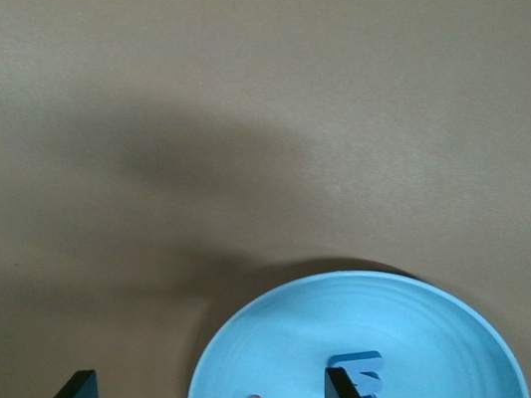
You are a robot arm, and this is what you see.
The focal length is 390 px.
Q1. pointing at the blue plate at x=435, y=321: required horizontal and vertical move
Measure in meters. Answer in a sentence.
A1. Slide 0.128 m right and 0.001 m up.

Q2. From the tips of the fingers, how far forward along the approach axis is the blue plate at x=435, y=321? Measure in meters. Tell me briefly.
A2. Approx. 0.060 m.

